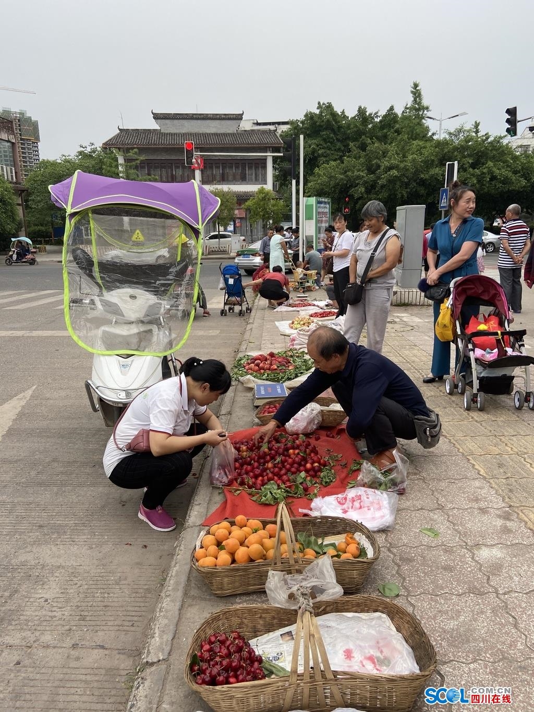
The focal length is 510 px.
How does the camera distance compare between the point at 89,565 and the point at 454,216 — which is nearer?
the point at 89,565

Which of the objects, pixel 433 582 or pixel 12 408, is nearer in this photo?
pixel 433 582

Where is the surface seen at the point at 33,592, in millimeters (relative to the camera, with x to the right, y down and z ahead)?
(-1369, 1386, 2996)

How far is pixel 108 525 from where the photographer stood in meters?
3.71

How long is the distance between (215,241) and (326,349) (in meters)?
32.6

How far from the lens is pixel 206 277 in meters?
21.4

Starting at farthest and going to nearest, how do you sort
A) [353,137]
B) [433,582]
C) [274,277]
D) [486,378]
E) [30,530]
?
[353,137] → [274,277] → [486,378] → [30,530] → [433,582]

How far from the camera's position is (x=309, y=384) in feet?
12.8

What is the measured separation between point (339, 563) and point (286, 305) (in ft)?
33.6

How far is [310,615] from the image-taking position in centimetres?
199

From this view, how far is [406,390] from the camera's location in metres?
3.99

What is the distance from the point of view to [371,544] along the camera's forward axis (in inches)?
113

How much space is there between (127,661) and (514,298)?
9.53 meters

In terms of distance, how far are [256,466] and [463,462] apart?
1.70 metres

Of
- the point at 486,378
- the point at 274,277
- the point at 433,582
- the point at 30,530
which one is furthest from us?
the point at 274,277

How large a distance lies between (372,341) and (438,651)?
156 inches

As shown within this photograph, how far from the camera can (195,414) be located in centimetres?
380

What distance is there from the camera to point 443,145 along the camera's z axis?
30797 mm

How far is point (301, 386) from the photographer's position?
3902 mm

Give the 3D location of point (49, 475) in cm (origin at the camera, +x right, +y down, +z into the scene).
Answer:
(-187, 103, 441)

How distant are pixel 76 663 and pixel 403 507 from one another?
220cm

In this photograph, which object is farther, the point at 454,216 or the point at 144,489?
the point at 454,216

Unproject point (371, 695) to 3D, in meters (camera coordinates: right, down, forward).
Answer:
(0.40, 1.30, 1.96)
